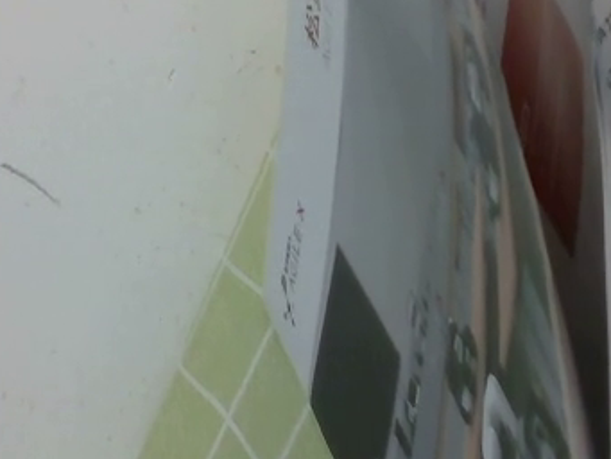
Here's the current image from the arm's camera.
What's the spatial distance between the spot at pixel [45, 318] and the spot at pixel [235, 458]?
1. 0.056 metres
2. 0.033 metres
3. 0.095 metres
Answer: 3
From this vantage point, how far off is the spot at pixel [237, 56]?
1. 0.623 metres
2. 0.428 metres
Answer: 2
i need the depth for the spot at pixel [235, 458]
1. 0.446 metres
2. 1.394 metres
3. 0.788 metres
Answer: 1
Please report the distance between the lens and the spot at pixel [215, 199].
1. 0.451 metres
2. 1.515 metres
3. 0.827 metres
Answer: 1
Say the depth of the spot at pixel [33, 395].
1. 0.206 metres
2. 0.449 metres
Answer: 2
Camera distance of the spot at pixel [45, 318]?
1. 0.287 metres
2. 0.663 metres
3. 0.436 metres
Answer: 3
